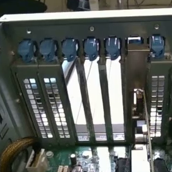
How far does the camera sit from pixel (48, 93)? I need it in centimeters. Format: JSON
Answer: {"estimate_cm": 24.4}
Of pixel (79, 101) and pixel (0, 153), which lies nearer to the camera? Format: JSON
Answer: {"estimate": "pixel (0, 153)"}
Does pixel (85, 7) or pixel (94, 25) sit farther from the camera? Format: JSON
Answer: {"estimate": "pixel (85, 7)"}
What depth would a depth sensor at the camera report for pixel (9, 0)? I need it in centimeters. Format: JSON
Answer: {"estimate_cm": 247.4}
Is pixel (75, 55) nearer than 10 cm to the camera or not? Format: JSON
Answer: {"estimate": false}
